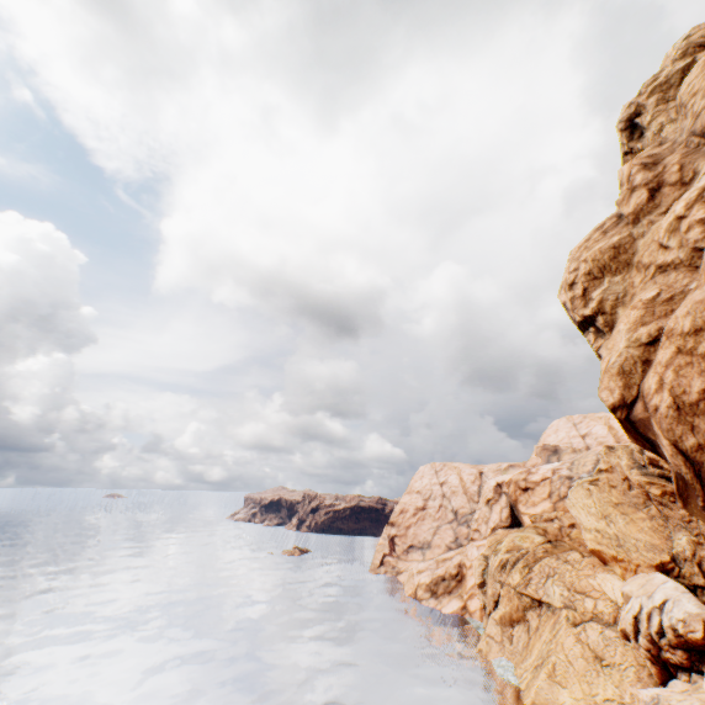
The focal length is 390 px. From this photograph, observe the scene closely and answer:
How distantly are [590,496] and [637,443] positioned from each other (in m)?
58.8

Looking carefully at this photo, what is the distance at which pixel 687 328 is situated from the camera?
7341mm

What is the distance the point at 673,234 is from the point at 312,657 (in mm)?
62190

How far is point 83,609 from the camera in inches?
2575

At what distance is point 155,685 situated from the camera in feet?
143

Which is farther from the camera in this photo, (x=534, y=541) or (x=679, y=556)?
(x=534, y=541)

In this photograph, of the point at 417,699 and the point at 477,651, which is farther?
the point at 477,651

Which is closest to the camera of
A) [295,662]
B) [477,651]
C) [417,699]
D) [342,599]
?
[417,699]

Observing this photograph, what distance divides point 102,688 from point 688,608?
60729 millimetres

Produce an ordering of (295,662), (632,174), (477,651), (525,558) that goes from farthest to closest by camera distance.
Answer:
1. (525,558)
2. (477,651)
3. (295,662)
4. (632,174)

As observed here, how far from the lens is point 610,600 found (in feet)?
165

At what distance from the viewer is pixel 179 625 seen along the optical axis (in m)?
60.6

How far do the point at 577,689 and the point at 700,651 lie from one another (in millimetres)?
12854

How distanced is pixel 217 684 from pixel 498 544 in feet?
156

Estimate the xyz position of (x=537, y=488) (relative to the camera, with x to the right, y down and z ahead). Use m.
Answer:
(36.07, 26.63, 78.43)

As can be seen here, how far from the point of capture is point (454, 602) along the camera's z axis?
73132 millimetres

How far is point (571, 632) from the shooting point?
4812 centimetres

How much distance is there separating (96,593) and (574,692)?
7954cm

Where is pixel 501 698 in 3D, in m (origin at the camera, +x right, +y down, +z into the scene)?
(16.45, 38.57, 44.76)

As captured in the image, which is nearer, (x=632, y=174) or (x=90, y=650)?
(x=632, y=174)

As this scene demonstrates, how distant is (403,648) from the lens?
56191 mm

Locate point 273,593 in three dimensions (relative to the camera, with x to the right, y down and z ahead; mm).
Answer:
(-16067, 48151, 78661)

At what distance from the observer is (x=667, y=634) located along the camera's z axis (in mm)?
39334
